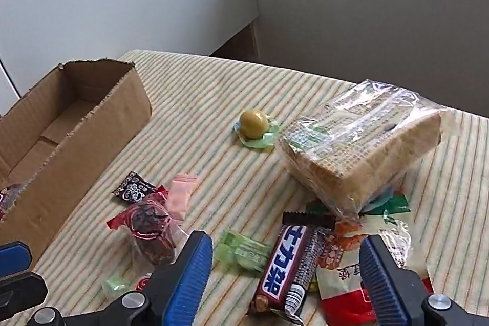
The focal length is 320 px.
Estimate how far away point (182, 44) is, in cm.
58.6
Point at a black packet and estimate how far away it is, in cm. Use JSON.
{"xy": [134, 188], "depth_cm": 24.7}
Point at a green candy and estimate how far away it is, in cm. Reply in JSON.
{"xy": [241, 252], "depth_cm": 20.4}
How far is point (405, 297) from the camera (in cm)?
7.7
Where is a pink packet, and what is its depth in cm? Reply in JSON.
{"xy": [183, 188], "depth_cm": 24.8}
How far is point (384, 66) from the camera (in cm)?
72.7
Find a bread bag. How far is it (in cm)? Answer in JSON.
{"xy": [358, 148], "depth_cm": 19.5}
